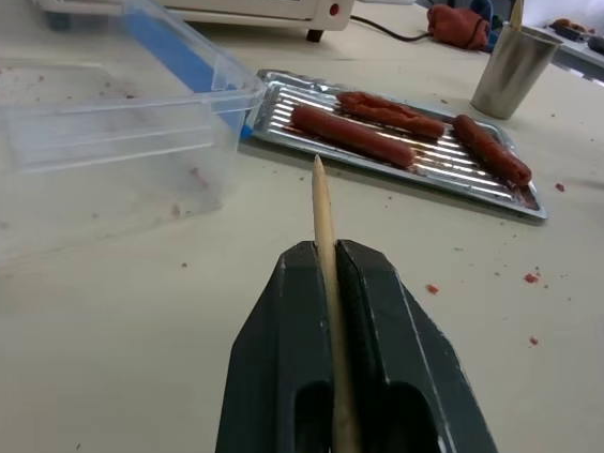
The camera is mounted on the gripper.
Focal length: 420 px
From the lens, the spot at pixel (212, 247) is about 20.1 cm away.
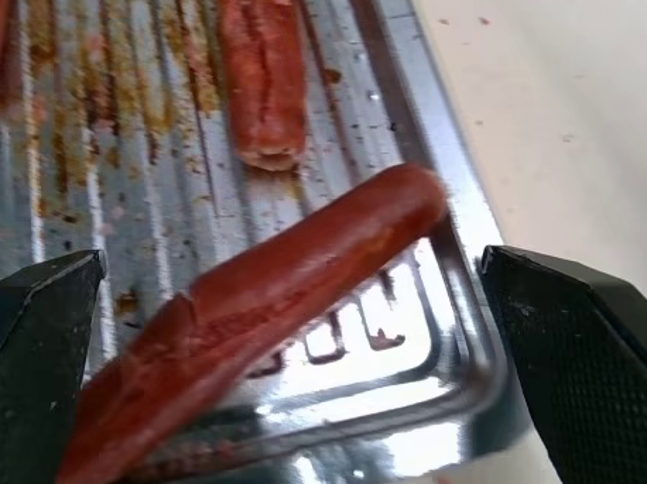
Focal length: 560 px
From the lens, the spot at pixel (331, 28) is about 14.0 cm away.
